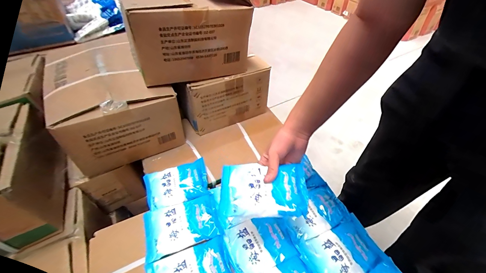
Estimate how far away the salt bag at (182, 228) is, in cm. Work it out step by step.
Endpoints: (145, 239), (218, 218)
True size ≈ 17.9 cm
Size in pixels = √((218 - 145)² + (239 - 218)²) = 76 px
Focal length ≈ 230 px
Distance = focal length × true size / size in pixels = 230 × 17.9 / 76 = 54.2 cm
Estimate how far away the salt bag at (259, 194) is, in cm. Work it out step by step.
Endpoints: (220, 190), (306, 190)
True size ≈ 16.7 cm
Size in pixels = 306 - 220 = 86 px
Distance = focal length × true size / size in pixels = 230 × 16.7 / 86 = 44.7 cm
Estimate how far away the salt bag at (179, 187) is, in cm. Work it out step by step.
Endpoints: (146, 194), (207, 176)
True size ≈ 17.1 cm
Size in pixels = √((207 - 146)² + (194 - 176)²) = 64 px
Distance = focal length × true size / size in pixels = 230 × 17.1 / 64 = 61.5 cm
